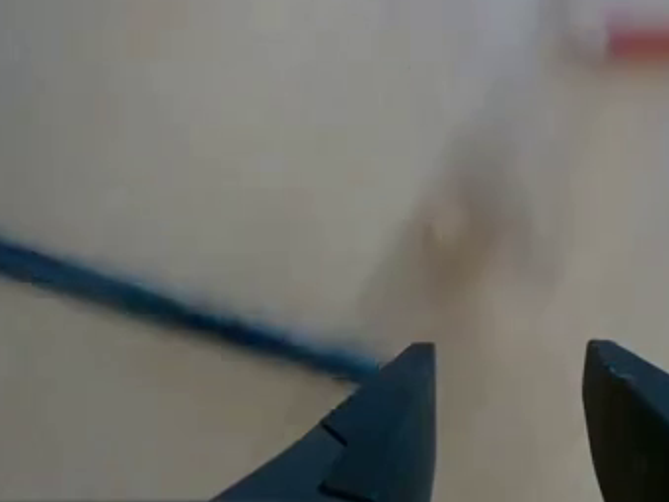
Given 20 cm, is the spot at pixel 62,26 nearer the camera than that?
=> yes
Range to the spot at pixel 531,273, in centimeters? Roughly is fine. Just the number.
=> 17
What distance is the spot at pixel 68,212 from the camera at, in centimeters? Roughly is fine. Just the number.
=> 16
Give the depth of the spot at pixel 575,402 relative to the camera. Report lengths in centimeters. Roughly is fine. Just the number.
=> 17
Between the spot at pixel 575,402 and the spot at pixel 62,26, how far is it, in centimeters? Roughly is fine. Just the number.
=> 16
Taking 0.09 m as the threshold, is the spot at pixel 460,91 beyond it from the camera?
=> yes
